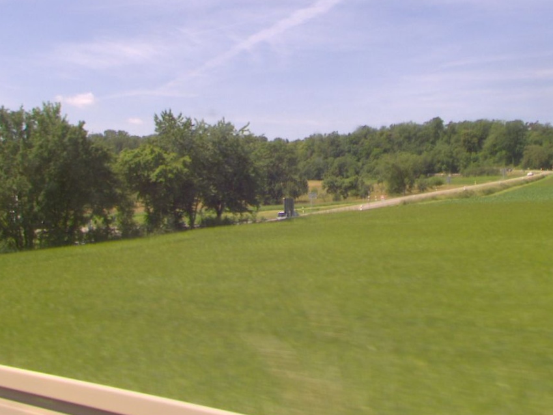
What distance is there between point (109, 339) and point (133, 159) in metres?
39.8

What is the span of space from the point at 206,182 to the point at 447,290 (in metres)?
39.6

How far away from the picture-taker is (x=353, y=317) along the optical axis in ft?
49.5

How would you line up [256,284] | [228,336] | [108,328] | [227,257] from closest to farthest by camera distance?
[228,336] < [108,328] < [256,284] < [227,257]

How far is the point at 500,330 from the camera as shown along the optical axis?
1285cm

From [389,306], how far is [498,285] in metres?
4.69

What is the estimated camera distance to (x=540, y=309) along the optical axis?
14.9 metres

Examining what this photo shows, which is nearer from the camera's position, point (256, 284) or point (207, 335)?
point (207, 335)

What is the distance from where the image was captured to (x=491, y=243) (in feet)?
105

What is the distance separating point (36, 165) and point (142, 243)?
27.3ft

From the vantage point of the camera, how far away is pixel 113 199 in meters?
46.3

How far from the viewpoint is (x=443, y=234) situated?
126ft

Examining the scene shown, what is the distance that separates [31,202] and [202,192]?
1995 cm

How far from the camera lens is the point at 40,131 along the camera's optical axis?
140 ft

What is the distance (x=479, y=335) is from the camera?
41.3 feet

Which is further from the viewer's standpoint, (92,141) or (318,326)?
(92,141)

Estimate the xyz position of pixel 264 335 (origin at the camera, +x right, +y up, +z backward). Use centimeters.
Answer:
(-27, -253, -1308)

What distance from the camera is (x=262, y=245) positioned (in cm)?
3683

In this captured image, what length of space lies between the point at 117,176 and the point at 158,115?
494 inches

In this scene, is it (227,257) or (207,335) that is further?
(227,257)

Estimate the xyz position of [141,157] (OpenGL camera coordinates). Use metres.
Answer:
(-10.96, 3.85, -51.83)

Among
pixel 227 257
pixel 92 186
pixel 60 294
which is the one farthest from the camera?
pixel 92 186

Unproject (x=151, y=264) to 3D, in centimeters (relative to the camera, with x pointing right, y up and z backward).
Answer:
(-570, -247, -2895)
